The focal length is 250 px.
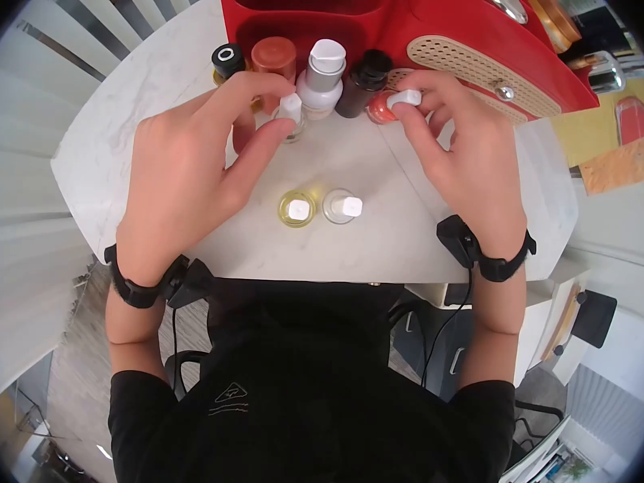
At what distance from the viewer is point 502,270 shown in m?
0.187

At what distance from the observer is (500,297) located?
0.237 meters

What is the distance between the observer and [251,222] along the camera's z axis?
0.783ft

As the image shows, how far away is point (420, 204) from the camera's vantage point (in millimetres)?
262

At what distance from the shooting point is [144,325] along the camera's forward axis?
0.738ft

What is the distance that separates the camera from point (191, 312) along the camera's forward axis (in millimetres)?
992

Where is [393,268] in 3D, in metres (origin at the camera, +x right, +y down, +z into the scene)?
(0.079, 0.030, 0.264)

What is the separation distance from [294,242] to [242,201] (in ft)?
0.338

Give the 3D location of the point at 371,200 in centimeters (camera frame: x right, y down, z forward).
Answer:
(5.1, -4.3, 25.1)

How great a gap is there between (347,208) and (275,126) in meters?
0.075

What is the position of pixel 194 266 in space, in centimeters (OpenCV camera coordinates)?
(-11.6, 2.3, 20.4)

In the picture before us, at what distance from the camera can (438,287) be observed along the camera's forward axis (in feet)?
1.577

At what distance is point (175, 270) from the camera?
19.4cm

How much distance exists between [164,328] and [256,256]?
1.146 m

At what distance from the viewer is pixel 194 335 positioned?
979 millimetres
